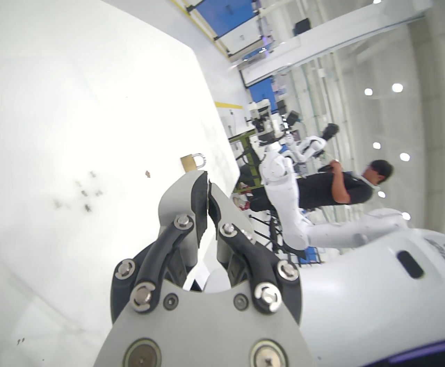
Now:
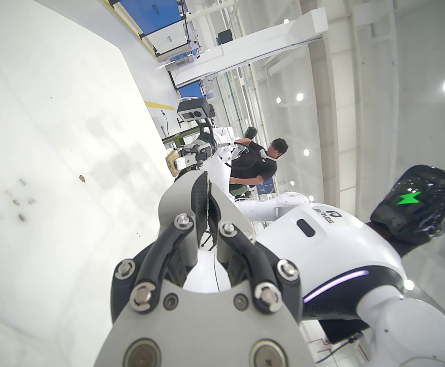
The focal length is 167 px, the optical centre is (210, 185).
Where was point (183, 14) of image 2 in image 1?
[256, 10]
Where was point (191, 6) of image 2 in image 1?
[265, 1]
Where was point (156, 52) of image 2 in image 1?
[229, 53]
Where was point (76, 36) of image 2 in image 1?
[152, 38]
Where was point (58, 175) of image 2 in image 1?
[126, 170]
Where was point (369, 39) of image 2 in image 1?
out of view
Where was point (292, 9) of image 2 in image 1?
out of view
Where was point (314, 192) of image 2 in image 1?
[412, 209]
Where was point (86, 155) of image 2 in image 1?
[153, 152]
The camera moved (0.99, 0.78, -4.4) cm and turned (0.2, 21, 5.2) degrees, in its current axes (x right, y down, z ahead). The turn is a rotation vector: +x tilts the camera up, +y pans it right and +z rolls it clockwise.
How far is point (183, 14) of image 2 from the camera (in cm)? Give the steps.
Match in image 1: (256, 10)
Lens distortion: too large to triangulate
Depth: about 342.6 cm
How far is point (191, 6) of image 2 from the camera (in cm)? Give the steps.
Match in image 1: (265, 1)
Lens distortion: too large to triangulate
Depth: about 391.3 cm
